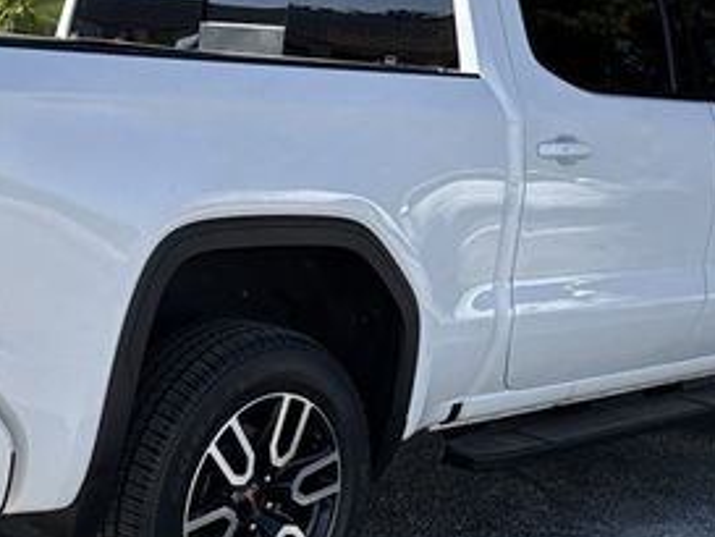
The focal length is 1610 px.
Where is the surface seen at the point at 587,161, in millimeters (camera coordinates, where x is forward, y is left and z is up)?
(4784, -666, 312)

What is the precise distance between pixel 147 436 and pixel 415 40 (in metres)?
1.59

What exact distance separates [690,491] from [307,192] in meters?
2.71

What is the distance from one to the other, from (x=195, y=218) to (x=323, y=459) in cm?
85

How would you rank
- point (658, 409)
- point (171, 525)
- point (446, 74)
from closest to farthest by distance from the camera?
point (171, 525) < point (446, 74) < point (658, 409)

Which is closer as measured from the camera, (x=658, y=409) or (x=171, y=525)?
(x=171, y=525)

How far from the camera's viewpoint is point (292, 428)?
160 inches

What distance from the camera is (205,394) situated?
12.2ft

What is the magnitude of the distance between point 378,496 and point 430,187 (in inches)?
68.3

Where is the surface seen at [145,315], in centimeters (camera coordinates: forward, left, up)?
(355, 47, -10)

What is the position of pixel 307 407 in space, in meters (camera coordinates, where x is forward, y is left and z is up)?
(4.05, 0.13, -0.35)

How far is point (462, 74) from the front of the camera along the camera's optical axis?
14.6 ft

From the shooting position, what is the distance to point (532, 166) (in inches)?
180

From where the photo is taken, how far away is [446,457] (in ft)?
15.1

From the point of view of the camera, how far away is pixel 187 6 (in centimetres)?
528

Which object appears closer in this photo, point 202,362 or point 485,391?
point 202,362

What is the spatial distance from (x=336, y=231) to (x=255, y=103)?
0.43 m

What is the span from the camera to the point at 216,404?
3.74m

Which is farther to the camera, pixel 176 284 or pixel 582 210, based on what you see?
pixel 582 210

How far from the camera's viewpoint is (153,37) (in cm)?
541

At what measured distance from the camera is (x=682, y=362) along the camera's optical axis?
5523 millimetres

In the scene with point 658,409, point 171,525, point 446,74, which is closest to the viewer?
point 171,525

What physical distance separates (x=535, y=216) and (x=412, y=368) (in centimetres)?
61
